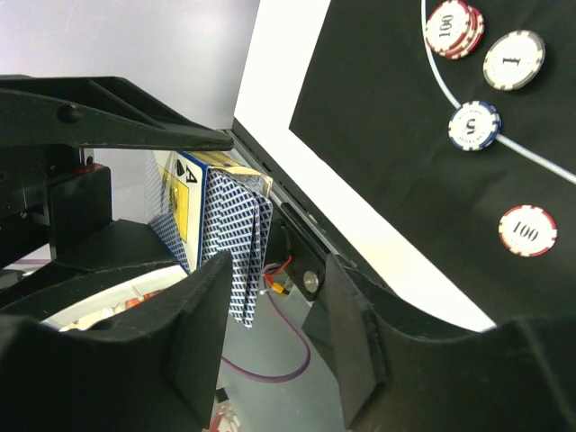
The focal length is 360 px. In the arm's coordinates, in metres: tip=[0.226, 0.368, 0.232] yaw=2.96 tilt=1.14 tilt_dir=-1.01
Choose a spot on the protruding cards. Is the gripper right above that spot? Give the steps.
Protruding cards: pixel (238, 243)
Spot straight below the gripper: (279, 259)
Error right in the image ~ -0.012 m
Error up in the image ~ 0.006 m
Image right, in the arm's axes = (cos(yaw), sin(yaw)) = (cos(2.96), sin(2.96)) = (-0.984, 0.181)
Image up, in the arm's axes = (-sin(yaw), cos(yaw)) = (-0.181, -0.984)
Move = error right * image right + error up * image up = -0.012 * (-0.984, 0.181) + 0.006 * (-0.181, -0.984) = (0.011, -0.008) m
Goal = tip + move = (0.226, 0.368) + (0.011, -0.008) = (0.237, 0.360) m
Length of the move = sqrt(0.011**2 + (-0.008)**2) = 0.014 m
Lined up (within 0.02 m)? 0.014 < 0.02, so yes
